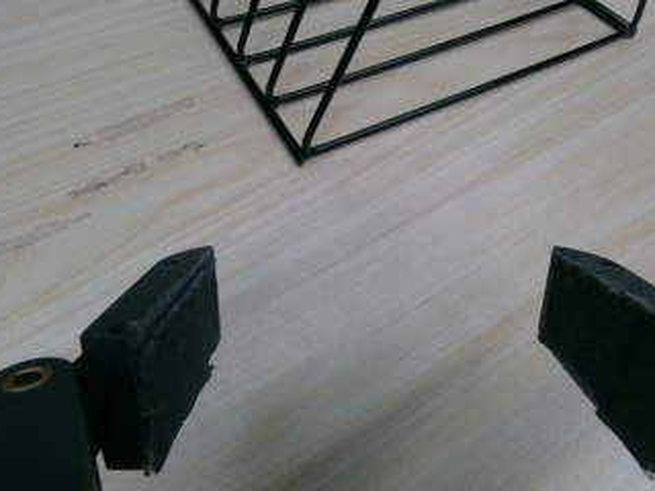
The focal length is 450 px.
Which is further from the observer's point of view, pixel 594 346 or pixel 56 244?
pixel 56 244

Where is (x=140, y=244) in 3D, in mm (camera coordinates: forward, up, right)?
(157, 0, -65)

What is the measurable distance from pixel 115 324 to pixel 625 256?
0.544 ft

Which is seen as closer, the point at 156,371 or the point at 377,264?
the point at 156,371

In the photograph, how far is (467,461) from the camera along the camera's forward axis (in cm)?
12.2

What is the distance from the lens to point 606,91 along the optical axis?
0.20m

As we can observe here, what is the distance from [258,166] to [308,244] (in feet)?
0.13

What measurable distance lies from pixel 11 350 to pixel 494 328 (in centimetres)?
15.1

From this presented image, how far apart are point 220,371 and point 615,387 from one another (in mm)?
103

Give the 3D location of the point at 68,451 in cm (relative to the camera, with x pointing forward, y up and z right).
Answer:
(5.0, -2.3, -2.9)

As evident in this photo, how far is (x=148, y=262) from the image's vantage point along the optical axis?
153mm

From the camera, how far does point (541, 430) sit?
0.13 m

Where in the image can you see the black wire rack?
[400,62]

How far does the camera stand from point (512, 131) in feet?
0.61

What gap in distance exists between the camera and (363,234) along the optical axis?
0.525ft

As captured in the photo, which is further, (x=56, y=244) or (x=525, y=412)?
(x=56, y=244)

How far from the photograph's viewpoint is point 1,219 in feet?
0.53

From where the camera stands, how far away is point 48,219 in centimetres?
16.2
